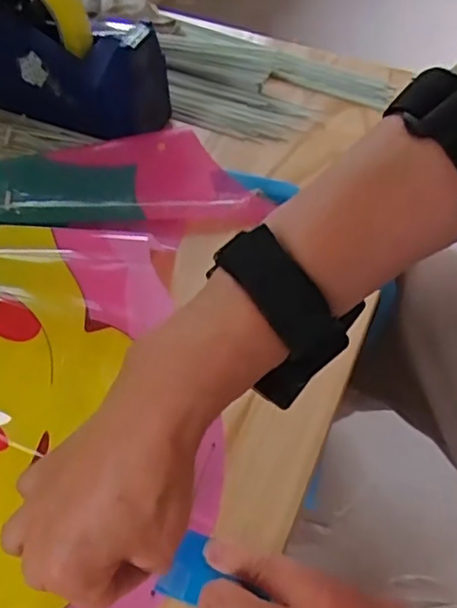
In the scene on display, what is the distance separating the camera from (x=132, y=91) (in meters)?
0.511

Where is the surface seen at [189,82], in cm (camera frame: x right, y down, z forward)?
(-3.8, -21.4, 59.6)

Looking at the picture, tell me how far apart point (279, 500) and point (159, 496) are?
5.49 inches

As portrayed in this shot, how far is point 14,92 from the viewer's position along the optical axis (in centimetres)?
54.4

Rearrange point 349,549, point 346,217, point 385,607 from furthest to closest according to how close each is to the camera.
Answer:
point 349,549 > point 385,607 > point 346,217

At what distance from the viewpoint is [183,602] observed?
1.099 feet

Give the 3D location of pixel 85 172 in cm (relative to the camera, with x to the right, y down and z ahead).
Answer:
(-11.9, -10.9, 50.5)

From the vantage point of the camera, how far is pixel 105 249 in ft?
1.396

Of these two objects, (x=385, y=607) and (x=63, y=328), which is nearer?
(x=385, y=607)

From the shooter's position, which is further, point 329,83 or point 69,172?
point 329,83

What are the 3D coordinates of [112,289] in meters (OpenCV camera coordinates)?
(-0.082, -0.010, 0.419)

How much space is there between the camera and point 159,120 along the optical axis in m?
0.562

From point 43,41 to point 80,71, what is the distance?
39mm

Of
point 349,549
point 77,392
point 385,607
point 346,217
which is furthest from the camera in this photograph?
point 349,549

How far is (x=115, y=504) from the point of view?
24.3 cm

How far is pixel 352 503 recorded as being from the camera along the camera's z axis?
2.910 ft

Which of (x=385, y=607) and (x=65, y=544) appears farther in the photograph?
(x=385, y=607)

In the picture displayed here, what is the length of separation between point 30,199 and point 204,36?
0.897 feet

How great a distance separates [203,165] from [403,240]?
0.293 metres

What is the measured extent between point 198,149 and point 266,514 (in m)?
0.302

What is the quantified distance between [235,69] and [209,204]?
17.0 centimetres

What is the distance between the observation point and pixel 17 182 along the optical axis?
1.622 ft

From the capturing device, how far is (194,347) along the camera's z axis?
0.243 metres
